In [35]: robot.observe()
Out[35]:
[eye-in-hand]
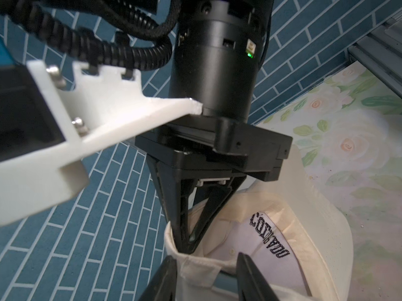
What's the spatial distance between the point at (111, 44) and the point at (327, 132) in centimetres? 47.7cm
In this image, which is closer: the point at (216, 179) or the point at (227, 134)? the point at (227, 134)
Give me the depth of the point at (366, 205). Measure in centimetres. 28.9cm
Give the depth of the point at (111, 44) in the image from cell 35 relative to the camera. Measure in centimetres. 8.3cm
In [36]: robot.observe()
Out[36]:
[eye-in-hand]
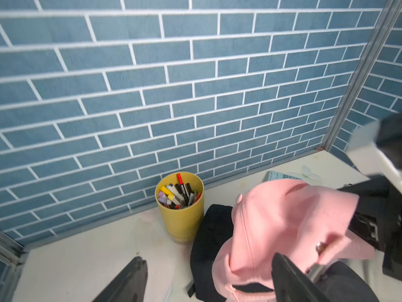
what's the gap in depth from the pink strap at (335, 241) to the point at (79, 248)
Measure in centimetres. 32.1cm
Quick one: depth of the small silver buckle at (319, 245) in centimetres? 14.3cm
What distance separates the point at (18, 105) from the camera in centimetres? 31.1cm
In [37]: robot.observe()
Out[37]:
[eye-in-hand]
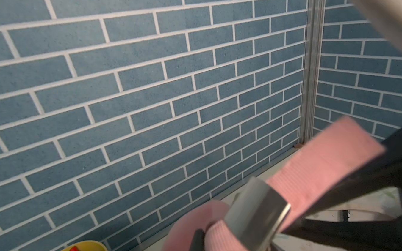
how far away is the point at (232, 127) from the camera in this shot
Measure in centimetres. 57.1cm
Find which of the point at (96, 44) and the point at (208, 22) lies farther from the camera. the point at (208, 22)
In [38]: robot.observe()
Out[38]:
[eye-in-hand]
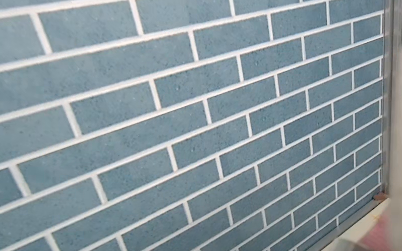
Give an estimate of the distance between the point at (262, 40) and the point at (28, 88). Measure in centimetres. 29.0cm
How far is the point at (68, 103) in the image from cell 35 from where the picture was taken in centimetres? 7.5cm
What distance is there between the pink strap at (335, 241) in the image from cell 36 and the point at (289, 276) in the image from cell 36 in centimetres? 11.2cm
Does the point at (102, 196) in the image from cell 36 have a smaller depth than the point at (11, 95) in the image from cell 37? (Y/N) N
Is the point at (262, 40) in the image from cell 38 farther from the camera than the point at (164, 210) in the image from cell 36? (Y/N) Y
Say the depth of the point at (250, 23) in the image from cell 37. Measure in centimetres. 49.1cm
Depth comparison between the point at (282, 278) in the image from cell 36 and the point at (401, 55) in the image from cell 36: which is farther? the point at (401, 55) in the image from cell 36
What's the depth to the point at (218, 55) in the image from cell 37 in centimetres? 47.4cm
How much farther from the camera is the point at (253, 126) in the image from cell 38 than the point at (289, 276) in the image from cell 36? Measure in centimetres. 46.5cm
